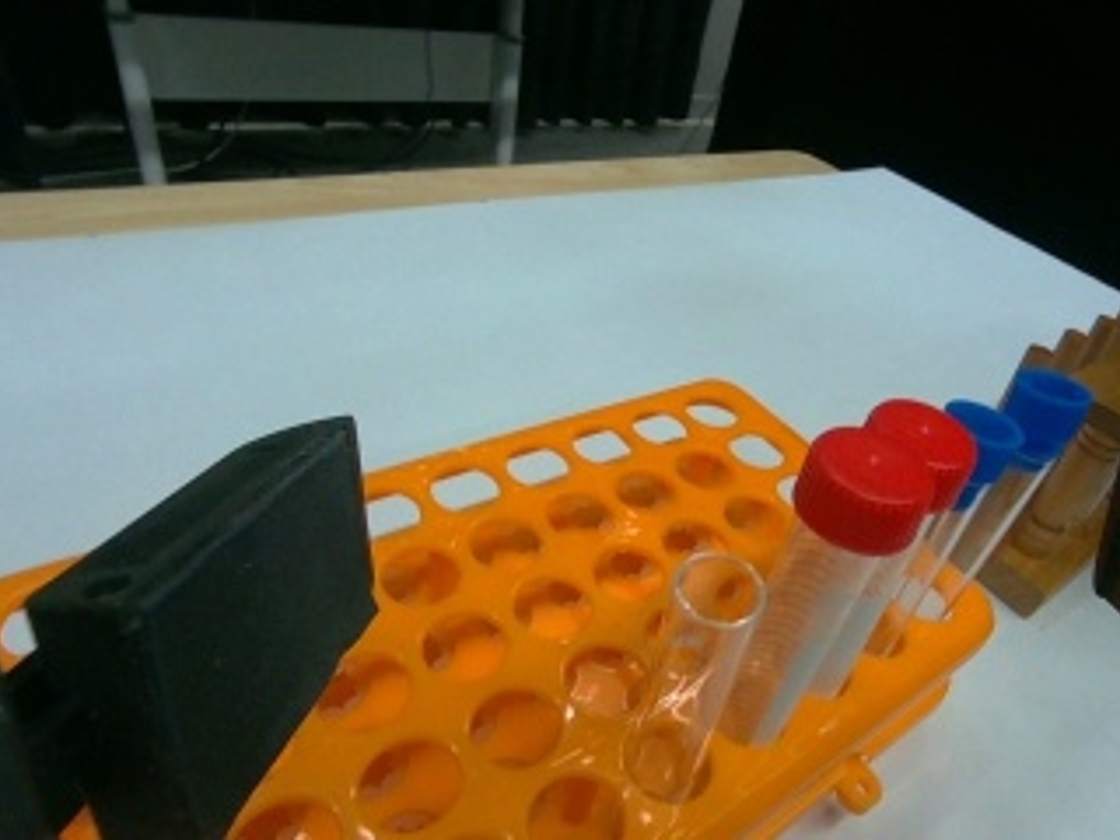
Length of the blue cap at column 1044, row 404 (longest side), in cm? Approximately 2.2 cm
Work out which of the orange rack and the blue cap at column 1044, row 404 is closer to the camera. The blue cap
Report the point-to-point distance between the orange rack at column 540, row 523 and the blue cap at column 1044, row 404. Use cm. Approximately 12.3 cm
